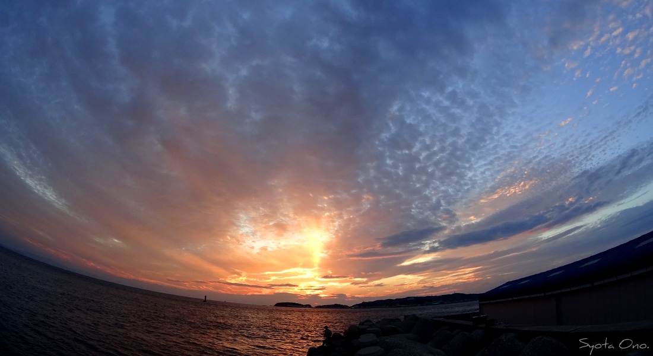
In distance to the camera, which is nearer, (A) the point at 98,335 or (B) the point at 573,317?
(B) the point at 573,317

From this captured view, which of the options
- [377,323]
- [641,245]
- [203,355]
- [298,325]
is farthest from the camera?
[298,325]

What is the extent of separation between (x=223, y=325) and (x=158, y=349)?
102 feet

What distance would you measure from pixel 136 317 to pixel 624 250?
188 feet

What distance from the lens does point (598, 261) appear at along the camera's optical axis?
643 inches

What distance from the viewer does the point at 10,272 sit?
78.2 m

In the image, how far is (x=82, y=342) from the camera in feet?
80.3

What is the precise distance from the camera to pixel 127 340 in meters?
27.6

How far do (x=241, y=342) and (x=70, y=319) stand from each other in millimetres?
18597

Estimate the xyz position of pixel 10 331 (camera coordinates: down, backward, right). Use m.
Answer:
(11.58, -22.98, -23.84)

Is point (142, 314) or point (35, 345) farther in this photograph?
point (142, 314)

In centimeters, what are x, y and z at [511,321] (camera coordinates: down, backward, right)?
(1020, -2167, 1315)

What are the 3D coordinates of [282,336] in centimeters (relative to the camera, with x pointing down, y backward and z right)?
(2355, -4519, -647)

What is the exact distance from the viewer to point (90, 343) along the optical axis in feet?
80.6

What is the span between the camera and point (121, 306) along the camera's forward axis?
6069 cm

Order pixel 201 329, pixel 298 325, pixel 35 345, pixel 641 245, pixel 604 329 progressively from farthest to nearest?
pixel 298 325, pixel 201 329, pixel 35 345, pixel 641 245, pixel 604 329

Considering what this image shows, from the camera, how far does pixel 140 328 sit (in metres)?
36.1

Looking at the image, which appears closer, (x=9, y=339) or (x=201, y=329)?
(x=9, y=339)

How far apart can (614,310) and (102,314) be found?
54.0m

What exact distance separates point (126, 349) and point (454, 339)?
24.9m

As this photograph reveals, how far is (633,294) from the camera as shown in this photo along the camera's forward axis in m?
12.0

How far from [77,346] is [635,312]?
33.4m

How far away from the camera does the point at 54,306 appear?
40.4 meters
